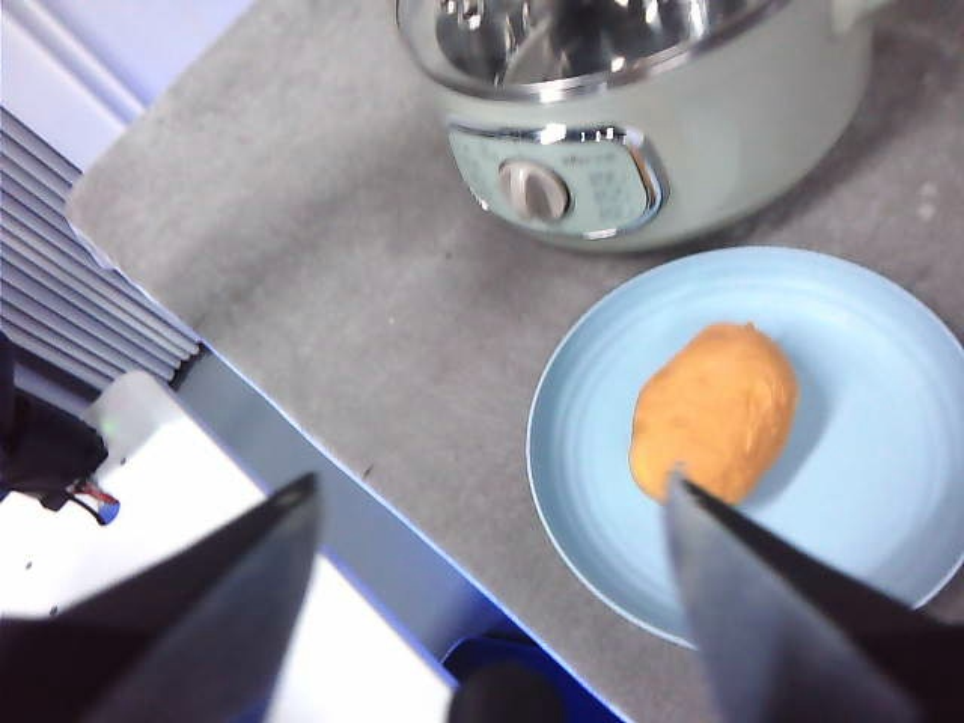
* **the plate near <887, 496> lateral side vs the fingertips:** Right
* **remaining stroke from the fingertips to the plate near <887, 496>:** 13.8 cm
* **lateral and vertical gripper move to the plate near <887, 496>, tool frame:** Right: 17.1 cm, then down: 9.0 cm
